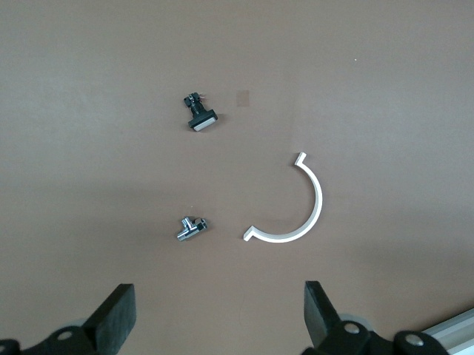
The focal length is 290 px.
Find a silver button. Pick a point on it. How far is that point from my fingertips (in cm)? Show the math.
Where the fingertips would meet: pixel (221, 289), depth ≈ 16.4 cm
Silver button: pixel (191, 230), depth ≈ 53.4 cm
Forward = object depth − fingertip depth = 53.4 − 16.4 = 37.0 cm
Right of the fingertips ≈ -7.9 cm
Down from the fingertips ≈ 3.0 cm
Total distance = √(forward² + right² + down²) = √(37.0² + (-7.9)² + 3.0²) = 38.0 cm
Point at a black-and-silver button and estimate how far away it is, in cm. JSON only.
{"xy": [200, 115], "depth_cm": 50.4}
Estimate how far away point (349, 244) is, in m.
0.55
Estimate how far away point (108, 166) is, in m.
0.54
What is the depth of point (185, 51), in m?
0.52
